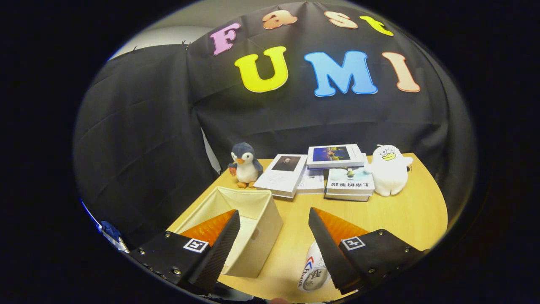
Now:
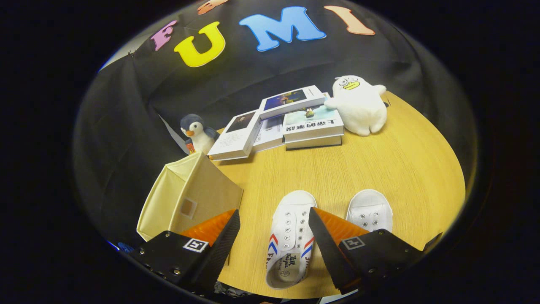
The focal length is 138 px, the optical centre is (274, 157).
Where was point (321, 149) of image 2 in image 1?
[351, 202]
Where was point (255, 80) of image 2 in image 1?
[306, 124]
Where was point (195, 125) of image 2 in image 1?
[248, 155]
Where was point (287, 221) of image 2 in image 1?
hidden
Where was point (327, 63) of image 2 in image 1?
[370, 122]
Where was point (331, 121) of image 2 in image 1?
[366, 184]
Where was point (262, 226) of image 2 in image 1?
[298, 252]
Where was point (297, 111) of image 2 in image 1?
[340, 168]
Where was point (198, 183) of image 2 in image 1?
[265, 218]
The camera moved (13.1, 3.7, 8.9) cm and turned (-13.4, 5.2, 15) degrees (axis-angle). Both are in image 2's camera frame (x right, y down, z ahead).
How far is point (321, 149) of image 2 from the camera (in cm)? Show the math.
Match in image 1: (351, 202)
Lens distortion: too large to triangulate
Depth ≈ 37.4 cm
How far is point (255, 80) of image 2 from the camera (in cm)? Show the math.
Match in image 1: (306, 124)
Lens distortion: too large to triangulate
Depth ≈ 62.8 cm
